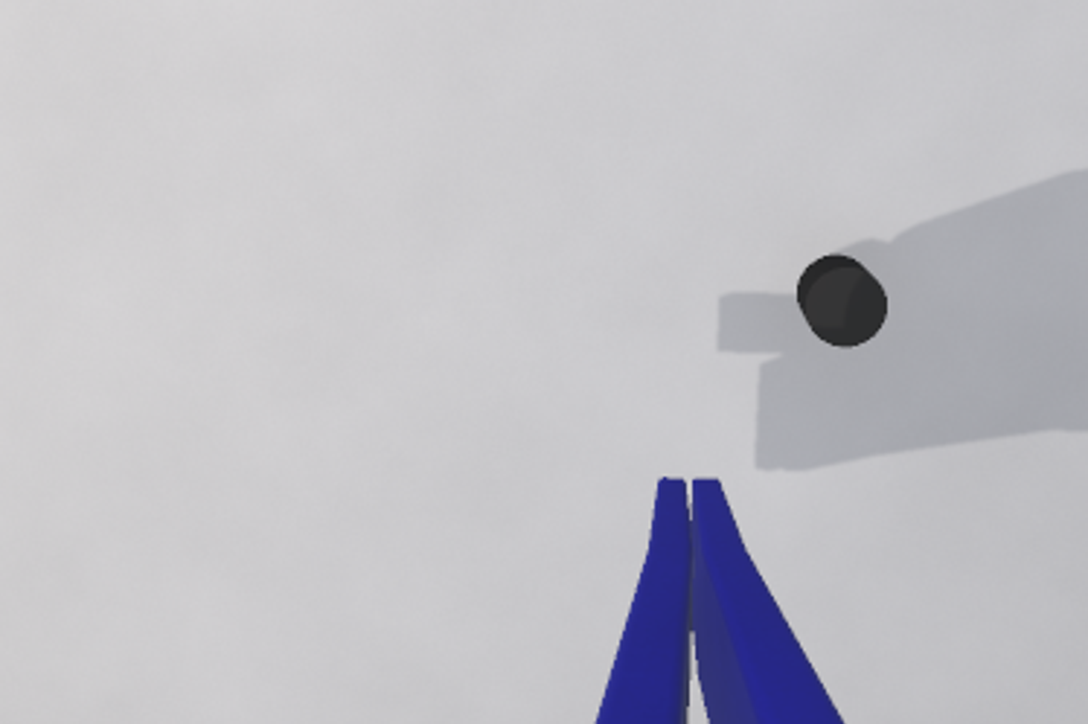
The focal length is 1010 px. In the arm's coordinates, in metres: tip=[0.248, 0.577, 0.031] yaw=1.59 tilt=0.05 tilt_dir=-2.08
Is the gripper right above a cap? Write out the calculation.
Cap: at (842, 300)
Going straight down, the gripper lands at: (685, 451)
Error right in the image ≈ 0.029 m
Error up in the image ≈ 0.036 m
Image right, in the arm's axes = (cos(yaw), sin(yaw)) = (cos(1.59), sin(1.59)) = (-0.019, 1.000)
Image up, in the arm's axes = (-sin(yaw), cos(yaw)) = (-1.000, -0.019)
Move = error right × image right + error up × image up = 0.029 × (-0.019, 1.000) + 0.036 × (-1.000, -0.019) = (-0.037, 0.028) m
New position = tip + move = (0.248, 0.577) + (-0.037, 0.028) = (0.211, 0.605) m
Length of the move = √((-0.037)² + 0.028²) = 0.046 m
Lined up (within 0.02 m)? 0.046 ≥ 0.02, so no
